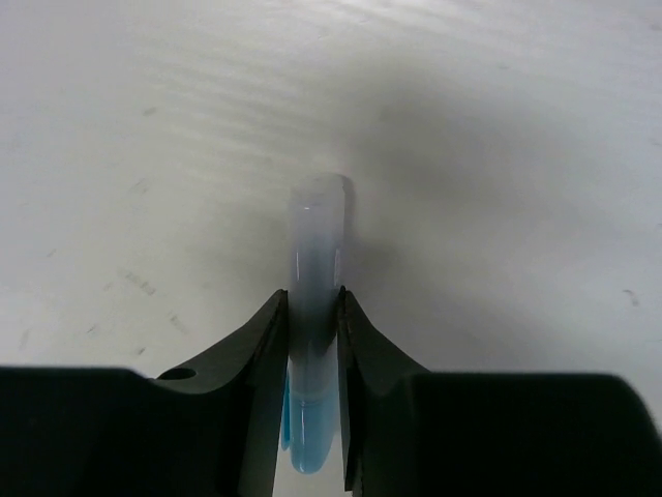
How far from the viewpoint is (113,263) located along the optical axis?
156mm

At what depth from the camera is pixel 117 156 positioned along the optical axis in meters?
0.136

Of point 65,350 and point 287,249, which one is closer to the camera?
point 287,249

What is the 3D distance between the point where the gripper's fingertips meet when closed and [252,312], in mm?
29

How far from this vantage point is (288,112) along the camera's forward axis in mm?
126

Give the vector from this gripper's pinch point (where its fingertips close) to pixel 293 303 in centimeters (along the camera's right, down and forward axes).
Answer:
(-0.7, 0.1, -0.6)

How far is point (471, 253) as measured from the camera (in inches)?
5.67

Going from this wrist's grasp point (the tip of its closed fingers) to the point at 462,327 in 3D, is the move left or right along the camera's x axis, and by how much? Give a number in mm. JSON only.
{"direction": "right", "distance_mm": 58}

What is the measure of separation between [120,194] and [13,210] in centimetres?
4.3

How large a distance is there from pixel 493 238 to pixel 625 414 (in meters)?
0.115

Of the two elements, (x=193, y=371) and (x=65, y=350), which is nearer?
(x=193, y=371)

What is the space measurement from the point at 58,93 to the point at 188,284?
76 mm

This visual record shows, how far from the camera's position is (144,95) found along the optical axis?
126 mm

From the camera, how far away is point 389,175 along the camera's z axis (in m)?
0.133

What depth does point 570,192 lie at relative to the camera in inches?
5.19

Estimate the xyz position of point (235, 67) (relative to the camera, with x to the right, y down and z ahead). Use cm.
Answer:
(-2.9, -5.6, 12.1)

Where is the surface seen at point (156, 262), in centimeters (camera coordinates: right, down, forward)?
(-6.7, 0.3, 15.4)

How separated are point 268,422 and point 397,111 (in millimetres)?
95

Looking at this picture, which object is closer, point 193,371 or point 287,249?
point 193,371

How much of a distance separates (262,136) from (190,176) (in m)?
0.029

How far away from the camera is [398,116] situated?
12.5 centimetres

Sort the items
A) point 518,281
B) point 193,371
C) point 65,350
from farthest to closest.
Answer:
point 65,350 → point 518,281 → point 193,371

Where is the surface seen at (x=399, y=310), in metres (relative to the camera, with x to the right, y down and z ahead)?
(0.026, 0.021, 0.157)

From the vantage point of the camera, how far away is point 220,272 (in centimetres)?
15.4

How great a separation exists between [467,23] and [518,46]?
0.016 meters

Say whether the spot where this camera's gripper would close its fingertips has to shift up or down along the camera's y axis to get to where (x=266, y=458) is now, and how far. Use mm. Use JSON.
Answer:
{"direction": "down", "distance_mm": 22}

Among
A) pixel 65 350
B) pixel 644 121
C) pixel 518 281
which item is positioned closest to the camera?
pixel 644 121
